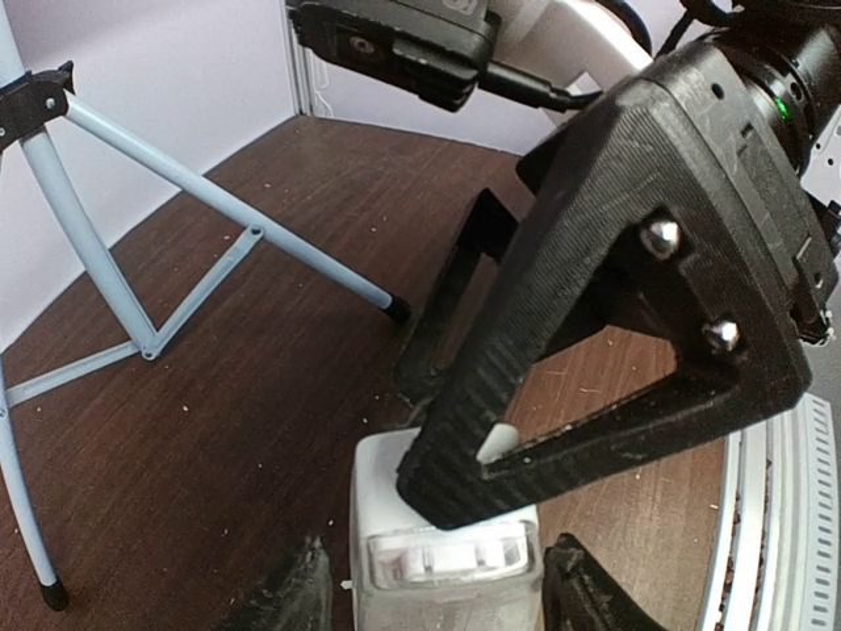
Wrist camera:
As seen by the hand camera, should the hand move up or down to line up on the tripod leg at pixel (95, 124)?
up
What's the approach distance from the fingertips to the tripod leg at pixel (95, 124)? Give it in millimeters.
142
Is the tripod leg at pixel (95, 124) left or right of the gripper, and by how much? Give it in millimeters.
left 187
